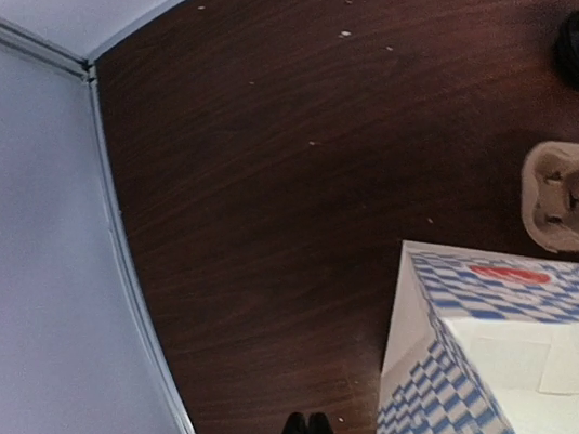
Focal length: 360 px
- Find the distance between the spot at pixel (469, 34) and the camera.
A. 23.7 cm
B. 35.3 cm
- B
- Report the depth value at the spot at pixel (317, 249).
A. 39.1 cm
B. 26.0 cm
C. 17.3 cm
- A
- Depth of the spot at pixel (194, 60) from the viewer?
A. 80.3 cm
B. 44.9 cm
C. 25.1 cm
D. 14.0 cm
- B
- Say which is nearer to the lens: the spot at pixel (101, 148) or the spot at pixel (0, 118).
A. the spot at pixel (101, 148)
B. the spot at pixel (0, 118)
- B
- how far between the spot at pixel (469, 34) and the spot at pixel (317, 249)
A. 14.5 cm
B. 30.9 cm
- B
